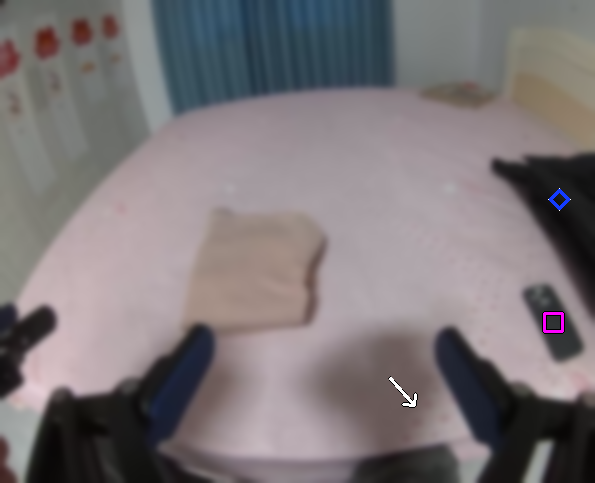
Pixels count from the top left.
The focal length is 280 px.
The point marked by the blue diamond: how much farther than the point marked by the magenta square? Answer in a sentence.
It's 7 centimetres farther away.
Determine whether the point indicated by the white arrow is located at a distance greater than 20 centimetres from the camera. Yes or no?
Yes.
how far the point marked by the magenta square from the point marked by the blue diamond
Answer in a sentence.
It comes to 25 centimetres.
